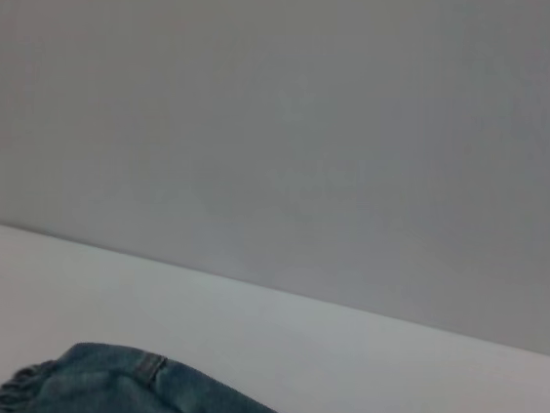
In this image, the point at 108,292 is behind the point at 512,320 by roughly 10.4 cm.
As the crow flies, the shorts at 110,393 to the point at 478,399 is 21.0 cm.
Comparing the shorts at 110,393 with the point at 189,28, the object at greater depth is the point at 189,28.
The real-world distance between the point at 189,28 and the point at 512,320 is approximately 28.9 cm.
